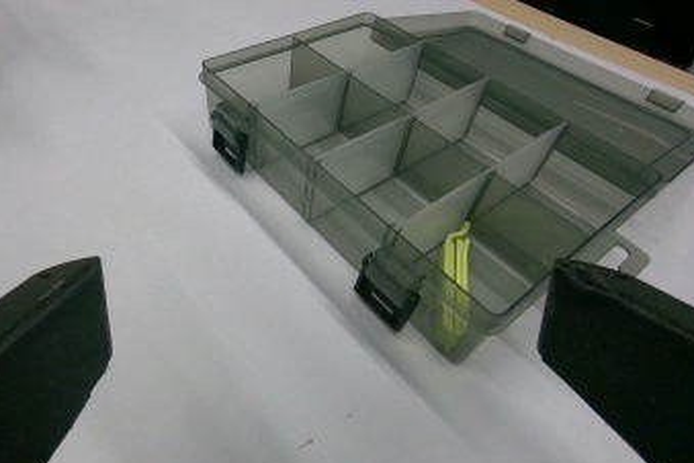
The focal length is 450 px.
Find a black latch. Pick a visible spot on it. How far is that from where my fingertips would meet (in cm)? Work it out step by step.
Where the fingertips would meet: pixel (321, 271), depth ≈ 11.2 cm
Black latch: pixel (230, 138), depth ≈ 22.8 cm
Forward = object depth - fingertip depth = 22.8 - 11.2 = 11.6 cm
Right of the fingertips ≈ -3.7 cm
Down from the fingertips ≈ -6.1 cm
Distance = √(forward² + right² + down²) = √(11.6² + (-3.7)² + (-6.1)²) = 13.6 cm
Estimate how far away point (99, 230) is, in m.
0.215
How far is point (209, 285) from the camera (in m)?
0.198
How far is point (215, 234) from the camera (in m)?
0.217
